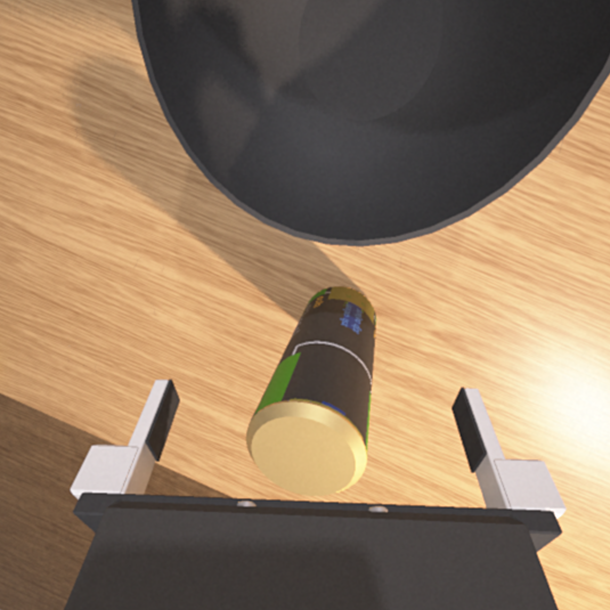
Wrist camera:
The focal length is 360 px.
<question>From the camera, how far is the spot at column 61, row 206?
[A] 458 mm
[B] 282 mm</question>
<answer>[B] 282 mm</answer>
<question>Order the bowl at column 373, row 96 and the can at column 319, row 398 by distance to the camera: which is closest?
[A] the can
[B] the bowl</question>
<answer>[A] the can</answer>
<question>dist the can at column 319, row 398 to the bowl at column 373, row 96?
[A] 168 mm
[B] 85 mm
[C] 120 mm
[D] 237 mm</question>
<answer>[A] 168 mm</answer>
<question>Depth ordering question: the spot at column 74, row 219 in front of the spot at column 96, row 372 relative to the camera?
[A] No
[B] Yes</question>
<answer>[B] Yes</answer>
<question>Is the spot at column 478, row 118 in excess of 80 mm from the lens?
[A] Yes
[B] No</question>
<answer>[A] Yes</answer>
